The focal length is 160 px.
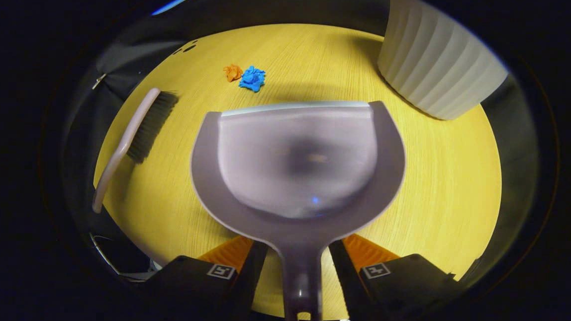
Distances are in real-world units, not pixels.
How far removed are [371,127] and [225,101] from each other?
0.205 metres

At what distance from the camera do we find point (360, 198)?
13.8cm

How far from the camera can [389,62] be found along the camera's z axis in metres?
0.143

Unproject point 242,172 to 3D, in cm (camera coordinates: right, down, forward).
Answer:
(-4.7, 1.5, 16.9)

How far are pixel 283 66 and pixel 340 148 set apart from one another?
18.9cm

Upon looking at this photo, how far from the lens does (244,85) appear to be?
21.3 centimetres

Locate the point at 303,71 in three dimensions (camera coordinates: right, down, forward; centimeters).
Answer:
(2.6, -16.0, 21.4)

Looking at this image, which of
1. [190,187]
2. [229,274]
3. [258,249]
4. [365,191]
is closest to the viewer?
[229,274]

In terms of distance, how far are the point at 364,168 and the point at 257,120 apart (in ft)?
0.428

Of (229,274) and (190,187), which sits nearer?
(229,274)

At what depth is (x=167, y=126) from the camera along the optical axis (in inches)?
8.63

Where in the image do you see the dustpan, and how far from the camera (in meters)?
(300,162), 0.162 meters

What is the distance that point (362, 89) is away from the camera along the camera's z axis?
0.190m

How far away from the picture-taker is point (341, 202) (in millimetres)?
144

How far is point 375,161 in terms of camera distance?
14.9 cm

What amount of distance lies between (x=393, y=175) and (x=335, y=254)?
0.093 m

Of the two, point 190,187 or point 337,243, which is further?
point 190,187

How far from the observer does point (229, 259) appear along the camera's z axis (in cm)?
8.5
